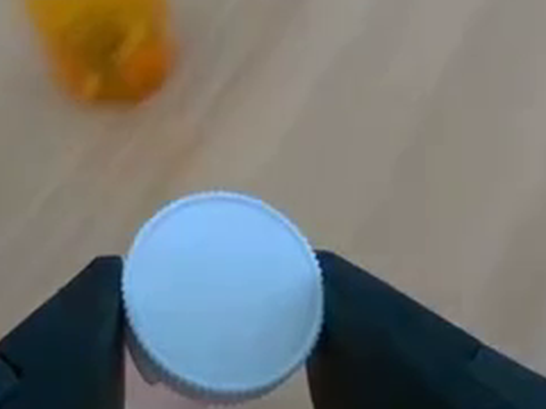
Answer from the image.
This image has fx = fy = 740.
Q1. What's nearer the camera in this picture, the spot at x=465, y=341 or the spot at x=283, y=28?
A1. spot at x=465, y=341

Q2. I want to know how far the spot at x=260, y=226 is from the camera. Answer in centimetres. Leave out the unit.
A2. 9.4

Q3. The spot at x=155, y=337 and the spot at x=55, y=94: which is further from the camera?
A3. spot at x=55, y=94

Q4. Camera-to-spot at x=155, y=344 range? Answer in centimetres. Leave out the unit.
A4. 8.7

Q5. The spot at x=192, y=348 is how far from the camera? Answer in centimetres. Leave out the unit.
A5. 8.7

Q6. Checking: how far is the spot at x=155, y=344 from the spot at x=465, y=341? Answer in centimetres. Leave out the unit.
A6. 3.4

